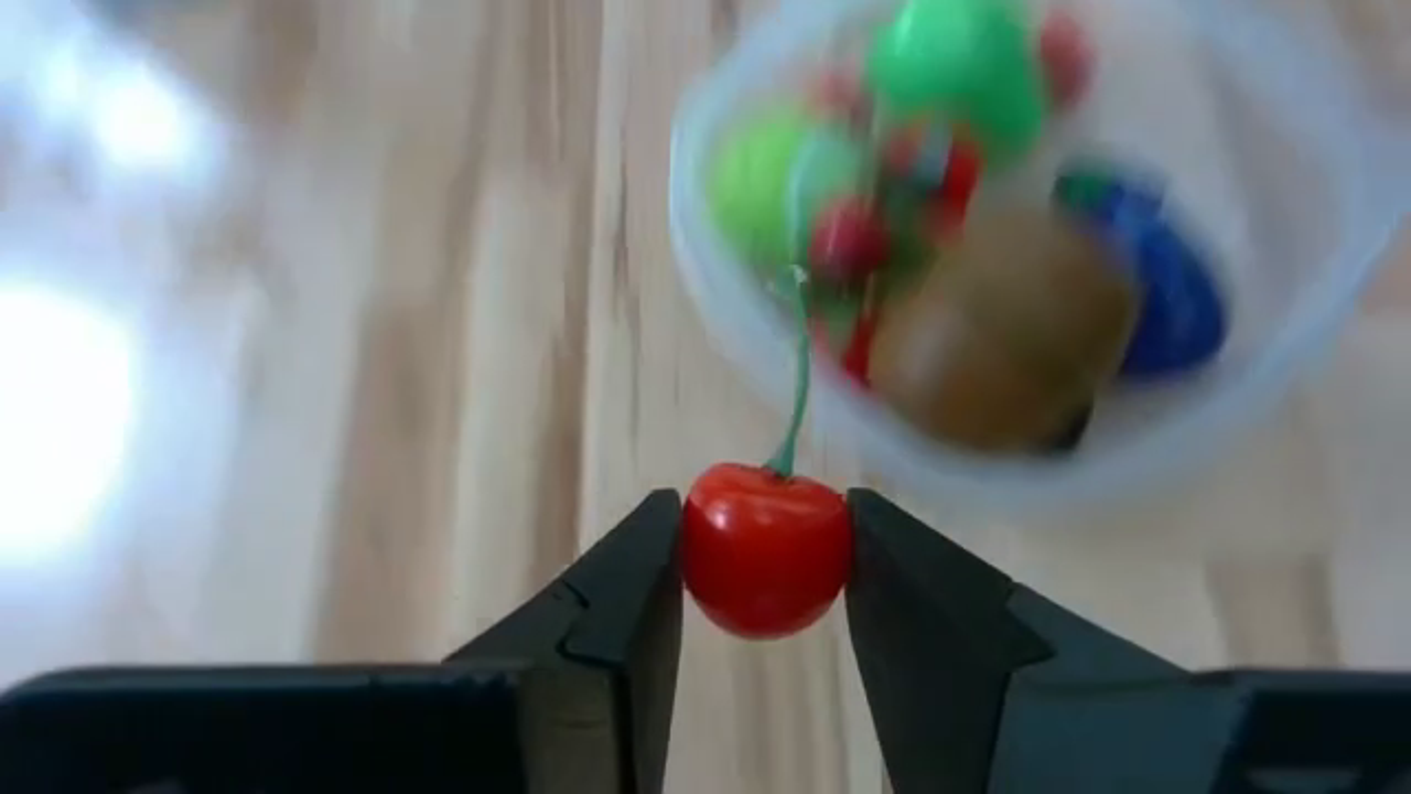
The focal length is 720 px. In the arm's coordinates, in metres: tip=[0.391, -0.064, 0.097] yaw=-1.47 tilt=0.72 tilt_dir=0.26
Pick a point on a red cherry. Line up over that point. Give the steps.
Red cherry: pixel (766, 548)
Going straight down, the gripper lands at: (777, 529)
Offset right in the picture ≈ -0.001 m
Offset up in the picture ≈ -0.006 m
Picture right, in the arm's axes = (cos(yaw), sin(yaw)) = (cos(-1.47), sin(-1.47)) = (0.101, -0.995)
Picture up, in the arm's axes = (-sin(yaw), cos(yaw)) = (0.995, 0.101)
Move = offset right × picture right + offset up × picture up = -0.001 × (0.101, -0.995) + (-0.006) × (0.995, 0.101) = (-0.006, 0.000) m
New position = tip + move = (0.391, -0.064) + (-0.006, 0.000) = (0.385, -0.064) m
Distance to move = √((-0.006)² + 0.000²) = 0.006 m
Lined up to begin with (within 0.02 m)? 0.006 < 0.02, so yes
